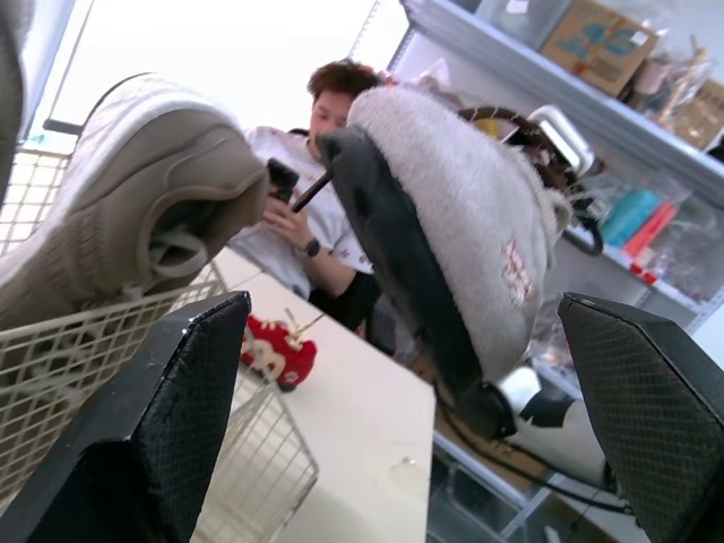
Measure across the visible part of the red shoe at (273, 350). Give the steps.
Physical size ~ 8.0 cm
Opposite edges: (254, 337), (308, 373)
Apparent size = sqrt((308 - 254)**2 + (373 - 337)**2) = 65 px
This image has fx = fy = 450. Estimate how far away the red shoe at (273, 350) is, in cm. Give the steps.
Depth = focal length * physical size / apparent size = 450 * 8.0 / 65 = 55.4 cm
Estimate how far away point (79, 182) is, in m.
0.21
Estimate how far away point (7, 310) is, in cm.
21.5
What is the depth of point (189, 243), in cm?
23.5
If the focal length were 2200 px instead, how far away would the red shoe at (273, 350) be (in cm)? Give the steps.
Depth = focal length * physical size / apparent size = 2200 * 8.0 / 65 = 270.8 cm
